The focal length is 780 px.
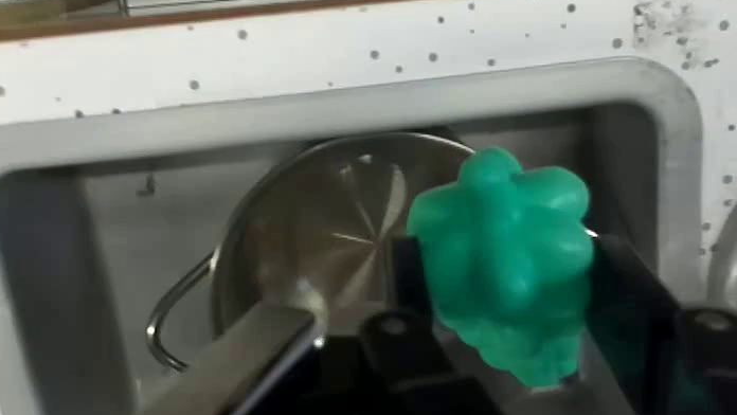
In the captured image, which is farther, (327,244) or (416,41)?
(327,244)

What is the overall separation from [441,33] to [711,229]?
0.385 feet

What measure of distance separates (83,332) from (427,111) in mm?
159

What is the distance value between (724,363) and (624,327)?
33 mm

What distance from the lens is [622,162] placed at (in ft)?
0.89

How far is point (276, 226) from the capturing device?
0.29m

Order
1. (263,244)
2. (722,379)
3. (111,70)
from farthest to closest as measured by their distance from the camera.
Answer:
(263,244) > (111,70) > (722,379)

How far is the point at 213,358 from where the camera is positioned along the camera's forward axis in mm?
117

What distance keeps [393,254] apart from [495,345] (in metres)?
0.03

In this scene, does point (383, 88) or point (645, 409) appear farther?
point (383, 88)

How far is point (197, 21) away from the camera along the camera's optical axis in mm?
229

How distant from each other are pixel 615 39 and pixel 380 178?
0.307ft

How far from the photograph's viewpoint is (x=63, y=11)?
313mm

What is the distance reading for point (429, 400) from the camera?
99 millimetres

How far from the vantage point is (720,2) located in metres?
0.24

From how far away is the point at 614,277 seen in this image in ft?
0.50

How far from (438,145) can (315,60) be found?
0.197ft

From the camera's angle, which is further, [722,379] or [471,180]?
[471,180]

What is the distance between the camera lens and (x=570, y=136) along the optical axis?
28.6 centimetres

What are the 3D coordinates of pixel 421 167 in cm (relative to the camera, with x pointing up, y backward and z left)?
(1.4, -27.9, -1.9)

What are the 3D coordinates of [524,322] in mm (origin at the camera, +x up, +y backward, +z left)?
(-23, -157, -32)

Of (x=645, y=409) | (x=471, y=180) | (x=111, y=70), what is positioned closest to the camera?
(x=645, y=409)

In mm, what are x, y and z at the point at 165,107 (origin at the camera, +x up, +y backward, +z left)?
(30, -234, 61)
